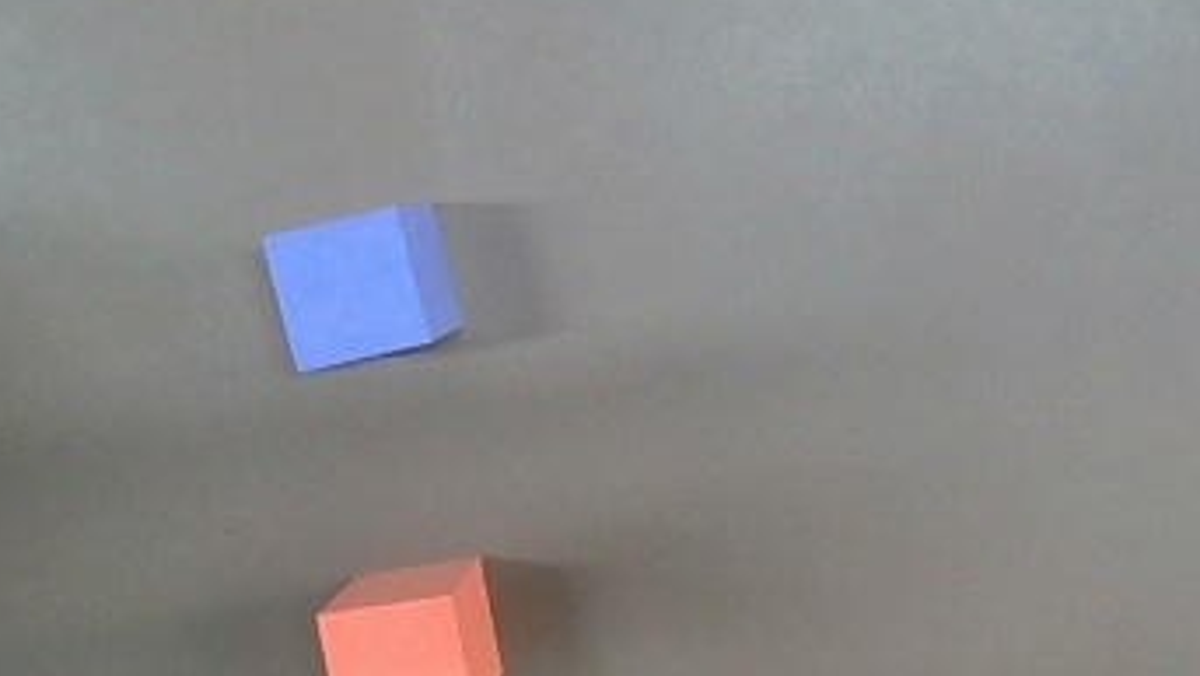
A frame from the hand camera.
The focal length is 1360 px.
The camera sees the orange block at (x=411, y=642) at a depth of 60.7 cm.
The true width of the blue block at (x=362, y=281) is 7.3 cm.
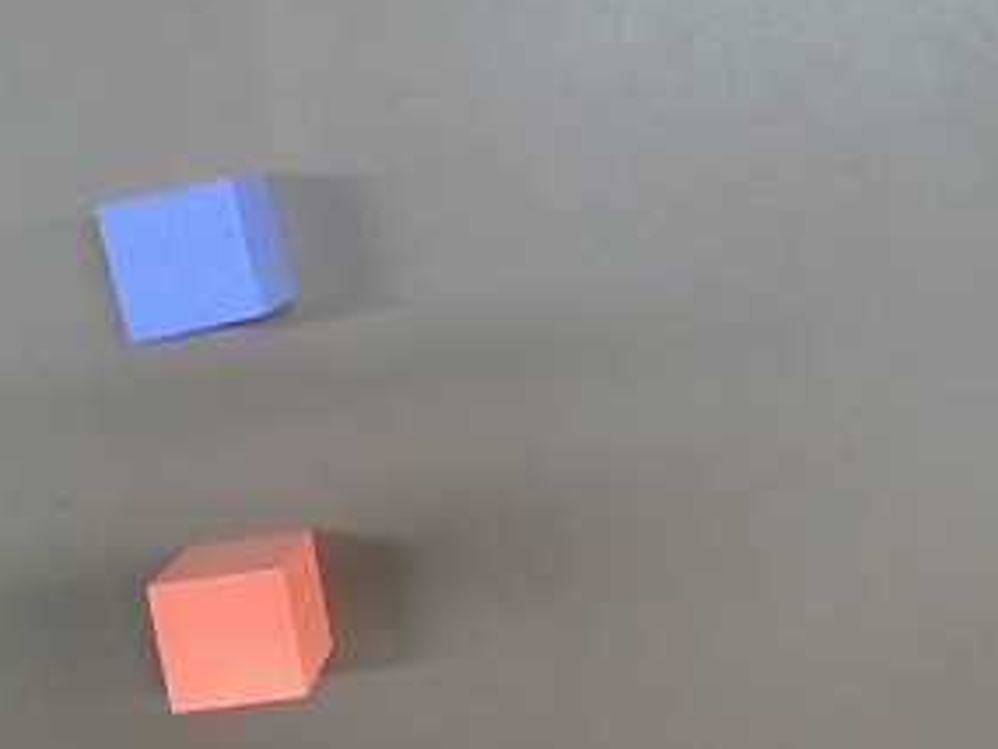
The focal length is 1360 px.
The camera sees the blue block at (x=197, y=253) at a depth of 57.0 cm.
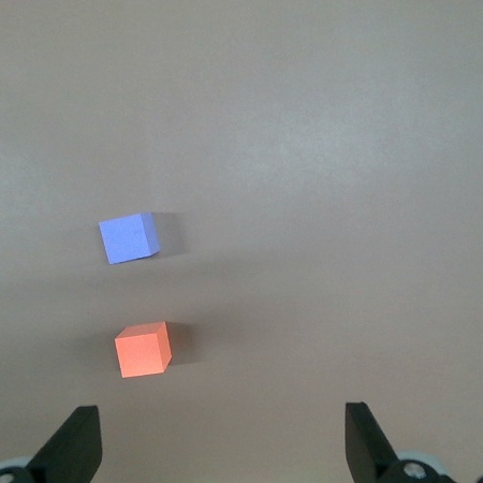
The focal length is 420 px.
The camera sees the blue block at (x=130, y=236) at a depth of 57.1 cm.
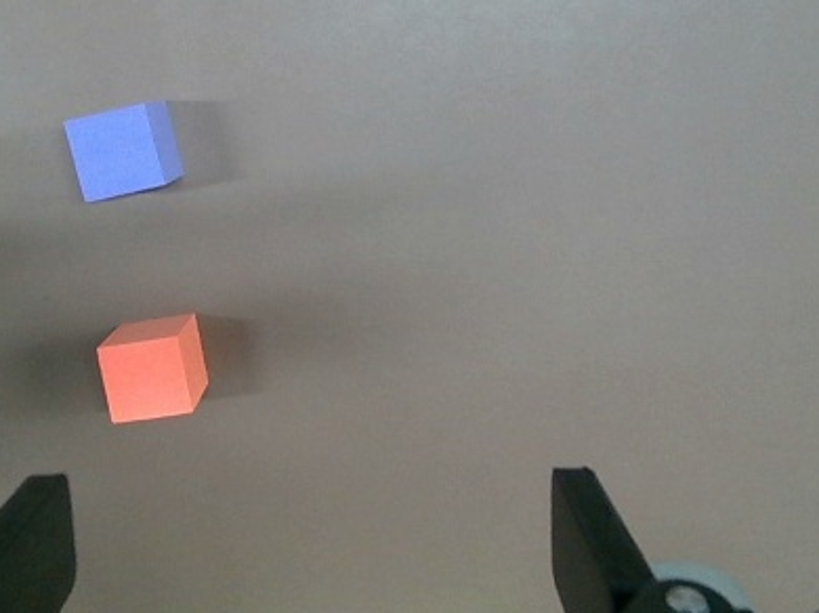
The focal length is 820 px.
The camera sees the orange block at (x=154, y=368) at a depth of 60.7 cm.
